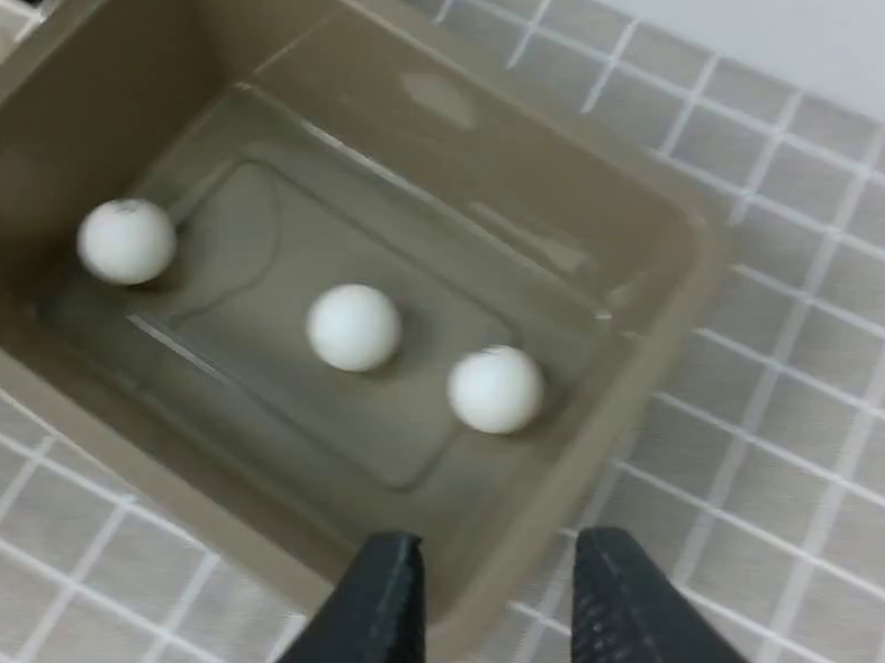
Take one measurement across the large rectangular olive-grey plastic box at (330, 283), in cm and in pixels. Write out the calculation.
Actual size ≈ 30.4 cm
Edges: (5, 64), (603, 467)
Size in the image = √((603 - 5)² + (467 - 64)²) = 721 px
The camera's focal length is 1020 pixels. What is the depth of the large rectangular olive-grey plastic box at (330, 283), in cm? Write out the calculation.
Depth = focal length · actual size / size in the image = 1020 · 30.4 / 721 = 43.0 cm
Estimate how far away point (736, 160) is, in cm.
54.2
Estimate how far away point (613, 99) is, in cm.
55.4
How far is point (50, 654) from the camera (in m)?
0.450
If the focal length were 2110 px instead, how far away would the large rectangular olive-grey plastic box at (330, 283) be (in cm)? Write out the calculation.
Depth = focal length · actual size / size in the image = 2110 · 30.4 / 721 = 89.0 cm
